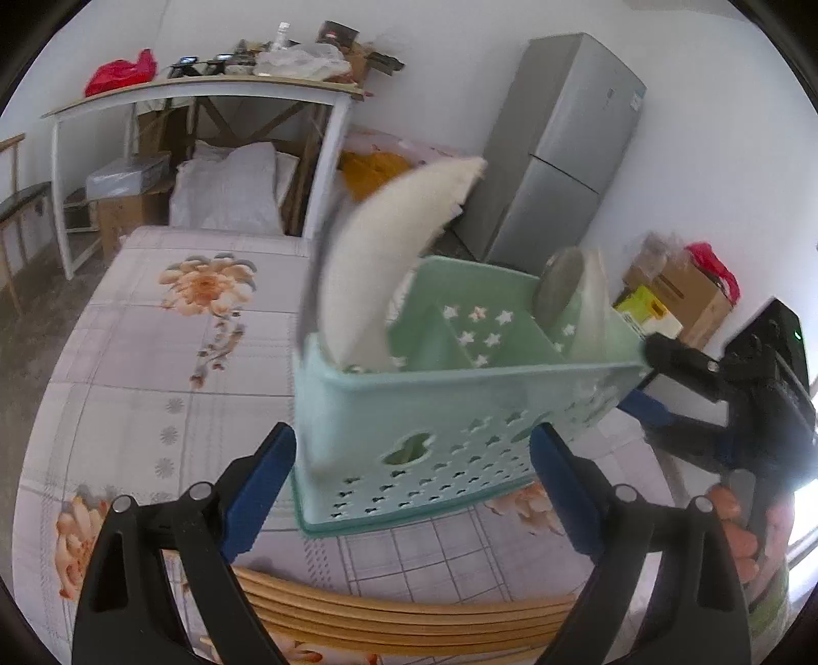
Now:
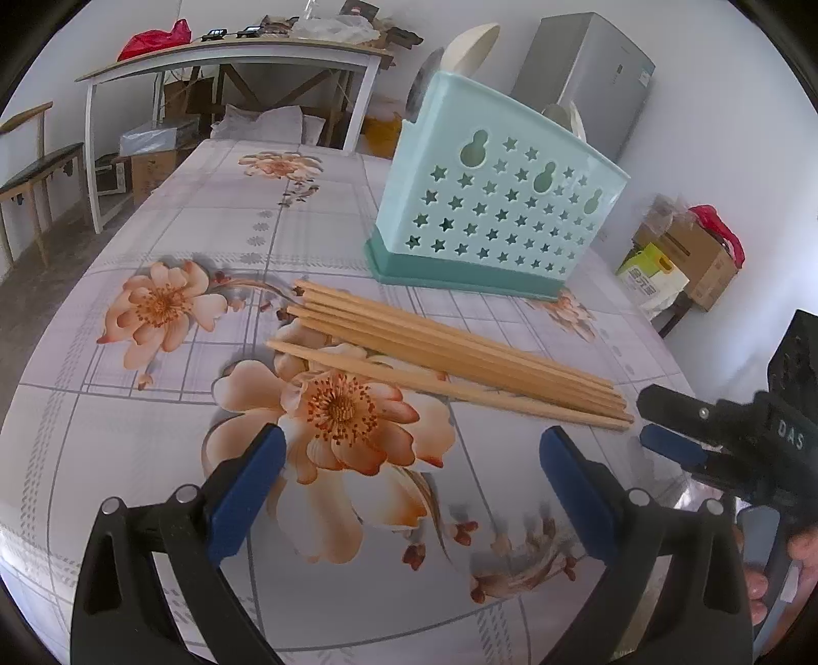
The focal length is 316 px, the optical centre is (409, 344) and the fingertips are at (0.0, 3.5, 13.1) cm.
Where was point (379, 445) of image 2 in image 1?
out of view
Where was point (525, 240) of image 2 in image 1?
[493, 472]
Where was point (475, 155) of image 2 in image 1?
[409, 454]
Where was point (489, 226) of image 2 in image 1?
[439, 485]
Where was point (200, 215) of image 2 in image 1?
[108, 409]
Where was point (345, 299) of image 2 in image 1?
[267, 582]
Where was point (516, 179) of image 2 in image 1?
[484, 446]
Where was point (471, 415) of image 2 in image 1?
out of view
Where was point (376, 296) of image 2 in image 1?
[300, 568]
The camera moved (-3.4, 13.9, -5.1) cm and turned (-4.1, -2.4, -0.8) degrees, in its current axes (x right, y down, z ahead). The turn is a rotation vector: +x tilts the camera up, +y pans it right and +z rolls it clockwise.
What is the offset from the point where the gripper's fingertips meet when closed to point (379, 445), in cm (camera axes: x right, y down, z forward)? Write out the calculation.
In image 1: out of view, so can't triangulate
Depth by eye ≈ 12.7 cm
Right of the camera ≈ -1.3 cm
Down from the camera ≈ 4.2 cm
From the fingertips = (right, down, depth) − fingertips = (-1.3, 4.2, 12.7) − (0.0, 3.5, 13.1) = (-1.3, 0.7, -0.4) cm
Between the fingers? yes
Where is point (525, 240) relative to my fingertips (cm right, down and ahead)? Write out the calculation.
In image 1: (493, 472)
Lens distortion: too large to triangulate
Depth by eye ≈ 21.5 cm
Right of the camera ≈ 8.6 cm
Down from the camera ≈ -7.8 cm
From the fingertips = (right, down, depth) − fingertips = (8.6, -7.8, 21.5) − (0.0, 3.5, 13.1) = (8.6, -11.3, 8.4) cm
Between the fingers? no
